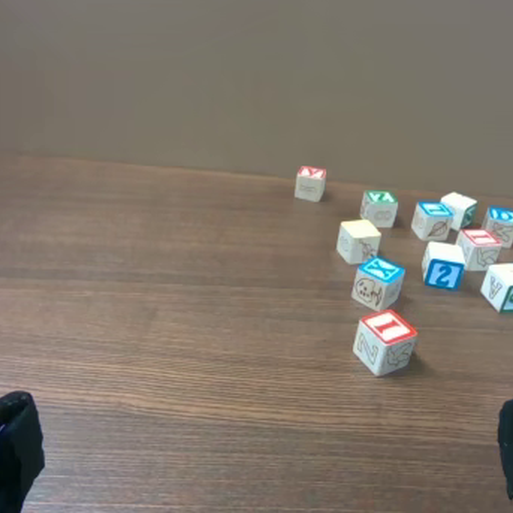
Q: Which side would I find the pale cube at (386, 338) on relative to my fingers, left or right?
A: right
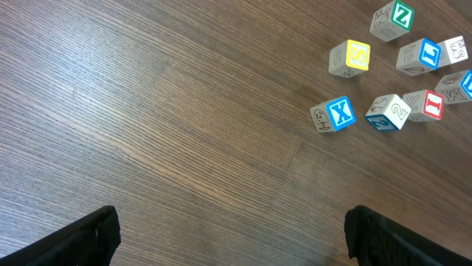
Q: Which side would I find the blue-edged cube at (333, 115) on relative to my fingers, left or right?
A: right
